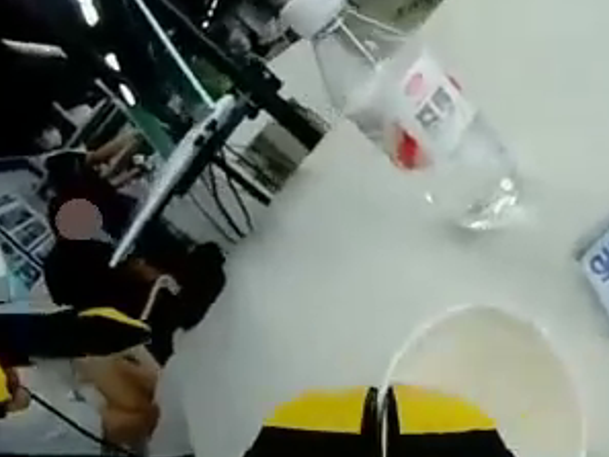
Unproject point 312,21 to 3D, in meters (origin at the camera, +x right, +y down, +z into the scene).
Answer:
(0.001, -0.103, 0.200)

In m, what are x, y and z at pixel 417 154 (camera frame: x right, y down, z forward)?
(0.060, -0.039, 0.222)

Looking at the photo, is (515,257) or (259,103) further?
(259,103)

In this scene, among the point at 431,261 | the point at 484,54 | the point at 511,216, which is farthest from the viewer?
the point at 484,54

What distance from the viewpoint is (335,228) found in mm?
419

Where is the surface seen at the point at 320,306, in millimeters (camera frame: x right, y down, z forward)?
(13, 64, 353)

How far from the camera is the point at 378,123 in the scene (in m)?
0.218

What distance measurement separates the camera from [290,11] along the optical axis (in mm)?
201

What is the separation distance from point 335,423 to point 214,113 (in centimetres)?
48.1

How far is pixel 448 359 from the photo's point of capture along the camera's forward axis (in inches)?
4.85

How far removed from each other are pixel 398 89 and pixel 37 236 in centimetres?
440.5

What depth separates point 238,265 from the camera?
576mm

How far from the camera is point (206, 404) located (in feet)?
1.305

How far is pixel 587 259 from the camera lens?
6.42 inches

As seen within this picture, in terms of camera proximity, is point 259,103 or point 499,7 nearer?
point 499,7

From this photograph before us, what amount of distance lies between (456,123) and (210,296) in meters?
0.429

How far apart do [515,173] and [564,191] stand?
1.45 inches

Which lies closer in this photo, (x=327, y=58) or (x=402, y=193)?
(x=327, y=58)

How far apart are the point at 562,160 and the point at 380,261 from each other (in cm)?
15.3

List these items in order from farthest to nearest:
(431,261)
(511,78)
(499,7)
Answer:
(499,7), (511,78), (431,261)

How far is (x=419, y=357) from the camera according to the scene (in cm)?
12.4

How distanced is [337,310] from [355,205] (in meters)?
0.126

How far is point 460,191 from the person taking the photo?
0.235 m
